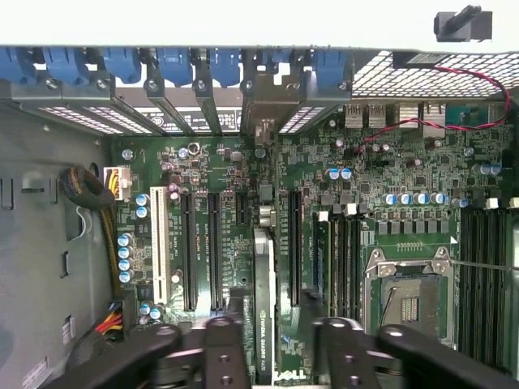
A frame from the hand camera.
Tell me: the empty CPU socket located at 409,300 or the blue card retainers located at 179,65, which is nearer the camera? The blue card retainers.
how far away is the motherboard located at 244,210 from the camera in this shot 24.5 centimeters.
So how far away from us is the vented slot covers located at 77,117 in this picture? 16.7 centimeters.
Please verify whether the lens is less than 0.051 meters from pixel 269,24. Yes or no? No.
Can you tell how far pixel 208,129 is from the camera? 22.2 centimeters.
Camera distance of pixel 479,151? 25.9 centimeters.
